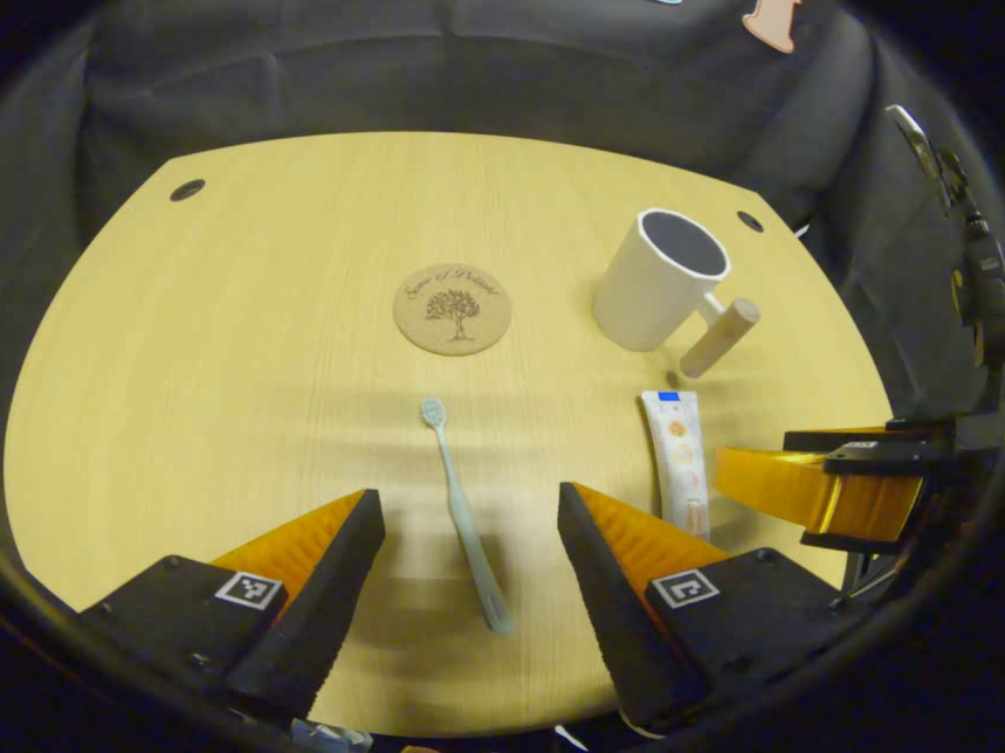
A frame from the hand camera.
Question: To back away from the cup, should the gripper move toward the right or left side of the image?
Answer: left

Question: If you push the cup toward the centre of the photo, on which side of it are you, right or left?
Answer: right

